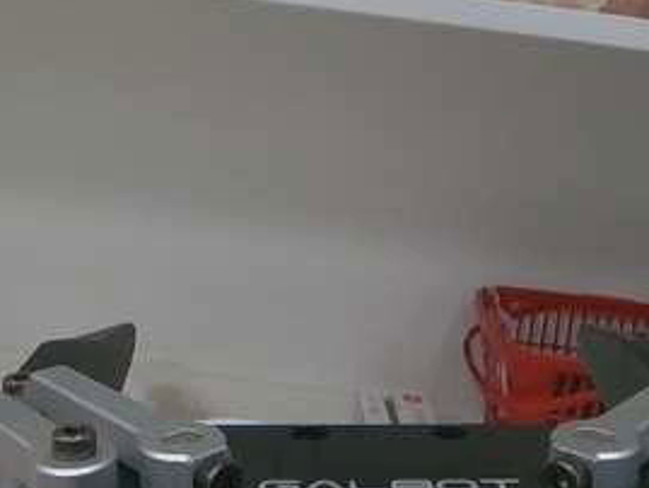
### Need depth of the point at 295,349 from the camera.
Around 0.86m

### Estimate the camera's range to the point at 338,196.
Around 0.83m

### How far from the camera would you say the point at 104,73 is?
Around 0.80m

